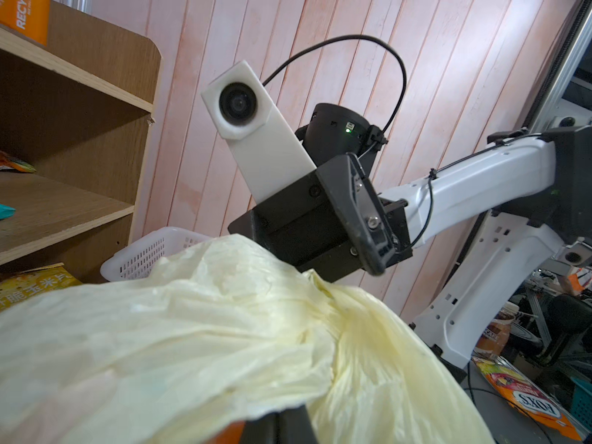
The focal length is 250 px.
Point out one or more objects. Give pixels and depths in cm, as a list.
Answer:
- yellow packet (15,292): 29.5 cm

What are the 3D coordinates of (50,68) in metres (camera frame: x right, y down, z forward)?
(-0.195, -0.114, 0.184)

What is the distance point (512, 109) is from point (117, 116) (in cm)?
84.9

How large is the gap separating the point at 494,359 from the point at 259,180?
3.033ft

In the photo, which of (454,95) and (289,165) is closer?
(289,165)

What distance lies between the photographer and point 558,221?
30.3 cm

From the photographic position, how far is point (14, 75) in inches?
12.94

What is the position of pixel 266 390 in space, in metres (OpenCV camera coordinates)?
(-0.009, 0.046, 0.071)

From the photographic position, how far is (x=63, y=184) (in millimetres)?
362

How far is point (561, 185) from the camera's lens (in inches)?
11.36

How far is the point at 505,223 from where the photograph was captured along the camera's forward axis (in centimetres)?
33.5

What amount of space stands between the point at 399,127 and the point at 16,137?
74.0 centimetres

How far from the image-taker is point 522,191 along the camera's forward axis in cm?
29.1

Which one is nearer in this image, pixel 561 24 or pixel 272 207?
pixel 272 207

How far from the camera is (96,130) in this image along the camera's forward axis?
1.177 ft

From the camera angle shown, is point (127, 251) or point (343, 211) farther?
point (127, 251)

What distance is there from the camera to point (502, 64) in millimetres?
633

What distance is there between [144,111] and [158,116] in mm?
247
